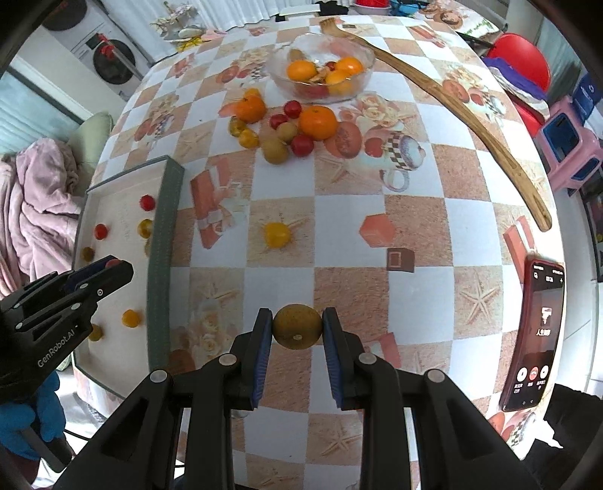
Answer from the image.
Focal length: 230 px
From the lens, the long wooden stick located at (461, 110) is about 7.3 inches away.
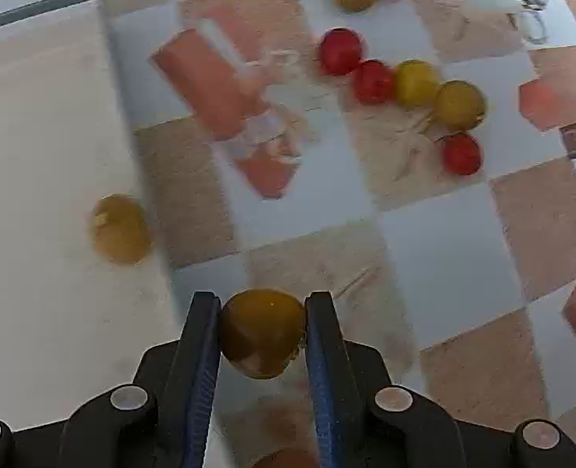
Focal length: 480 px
From the lens, the yellow-brown round fruit located at (261, 337) is about 4.5 inches away.
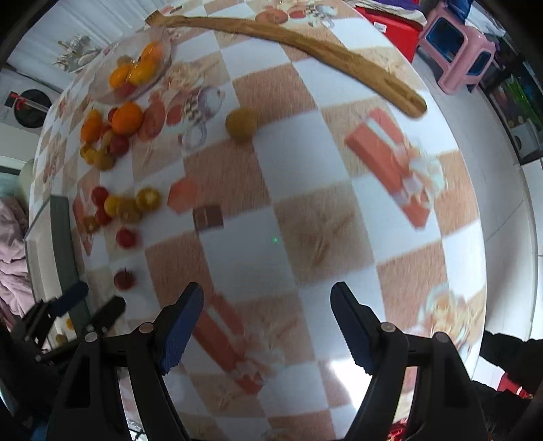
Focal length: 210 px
From the lens, pixel (319, 218) is about 5.8 inches away.
